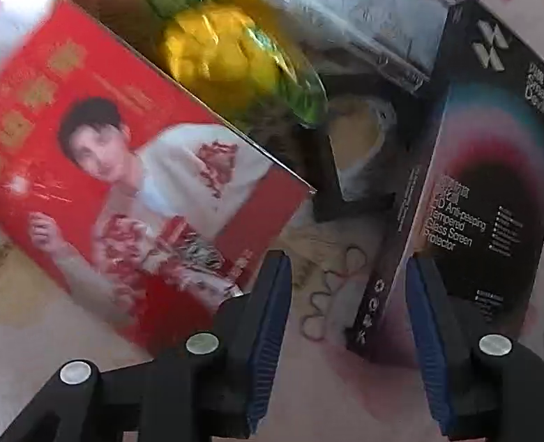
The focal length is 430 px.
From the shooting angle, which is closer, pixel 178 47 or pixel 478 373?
pixel 478 373

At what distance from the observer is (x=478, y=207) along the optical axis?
0.17 m

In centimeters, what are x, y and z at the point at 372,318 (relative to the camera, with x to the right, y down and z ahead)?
(3.9, 4.1, 16.9)

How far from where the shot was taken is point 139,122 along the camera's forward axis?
0.470 ft

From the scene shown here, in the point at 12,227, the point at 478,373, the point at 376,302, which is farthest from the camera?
the point at 376,302

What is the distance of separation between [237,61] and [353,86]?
70 mm

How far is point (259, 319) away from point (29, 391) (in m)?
0.11

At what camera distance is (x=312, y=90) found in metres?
0.17

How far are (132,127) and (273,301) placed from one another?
79 millimetres

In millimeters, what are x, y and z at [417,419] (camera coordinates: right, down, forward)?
(67, 102, 191)

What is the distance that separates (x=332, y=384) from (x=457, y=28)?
177 mm

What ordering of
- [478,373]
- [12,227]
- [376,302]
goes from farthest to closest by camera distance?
[376,302]
[12,227]
[478,373]

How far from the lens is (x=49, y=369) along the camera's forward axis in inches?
5.55

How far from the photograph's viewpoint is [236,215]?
5.87 inches

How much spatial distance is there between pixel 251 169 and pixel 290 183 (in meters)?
0.01

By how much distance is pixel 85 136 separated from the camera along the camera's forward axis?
0.14 m

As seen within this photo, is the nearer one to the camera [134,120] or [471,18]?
[134,120]

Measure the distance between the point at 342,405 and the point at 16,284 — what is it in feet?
0.48

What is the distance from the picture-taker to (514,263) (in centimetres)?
18.3

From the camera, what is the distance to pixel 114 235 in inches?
5.63

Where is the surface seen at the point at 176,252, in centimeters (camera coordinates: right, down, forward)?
(-3.3, 1.1, 14.6)

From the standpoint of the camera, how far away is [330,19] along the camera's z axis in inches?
7.25

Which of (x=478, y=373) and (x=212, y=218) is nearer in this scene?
(x=478, y=373)
